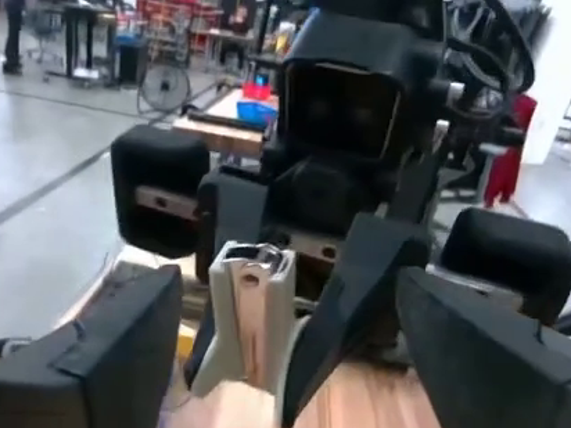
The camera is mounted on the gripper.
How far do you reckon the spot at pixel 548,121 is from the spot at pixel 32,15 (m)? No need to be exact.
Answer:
5.99
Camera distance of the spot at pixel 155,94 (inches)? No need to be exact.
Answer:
191
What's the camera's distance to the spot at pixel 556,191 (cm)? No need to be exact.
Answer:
469
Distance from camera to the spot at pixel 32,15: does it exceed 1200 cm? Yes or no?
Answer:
no
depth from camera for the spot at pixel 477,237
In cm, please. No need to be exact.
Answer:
17
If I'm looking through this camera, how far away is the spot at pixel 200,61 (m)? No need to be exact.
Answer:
5.05
